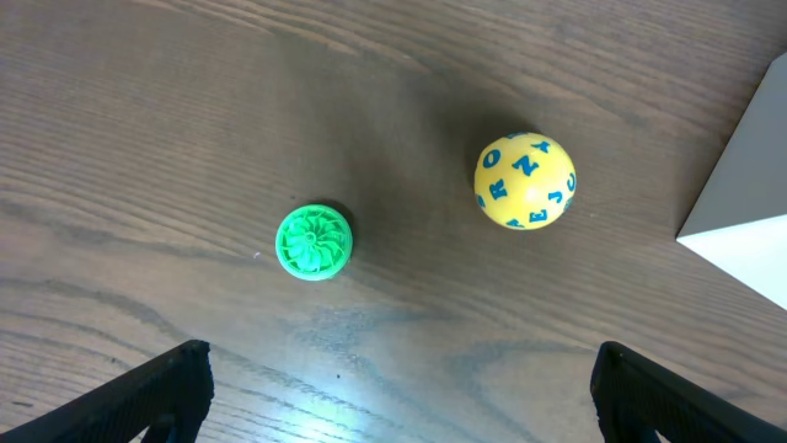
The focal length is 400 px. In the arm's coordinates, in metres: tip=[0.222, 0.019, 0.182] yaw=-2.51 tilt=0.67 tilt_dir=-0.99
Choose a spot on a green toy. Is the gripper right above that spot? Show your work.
Green toy: pixel (315, 234)
Going straight down, the gripper lands at: (383, 328)
Offset right in the image ≈ -0.047 m
Offset up in the image ≈ 0.061 m
Image right, in the arm's axes = (cos(yaw), sin(yaw)) = (cos(-2.51), sin(-2.51)) = (-0.807, -0.590)
Image up, in the arm's axes = (-sin(yaw), cos(yaw)) = (0.590, -0.807)
Move = offset right × image right + offset up × image up = -0.047 × (-0.807, -0.590) + 0.061 × (0.590, -0.807) = (0.074, -0.021) m
Target = tip + move = (0.222, 0.019) + (0.074, -0.021) = (0.296, -0.002) m
Length of the move = √(0.074² + (-0.021)²) = 0.077 m
Lined up (within 0.02 m)? 0.077 ≥ 0.02, so no
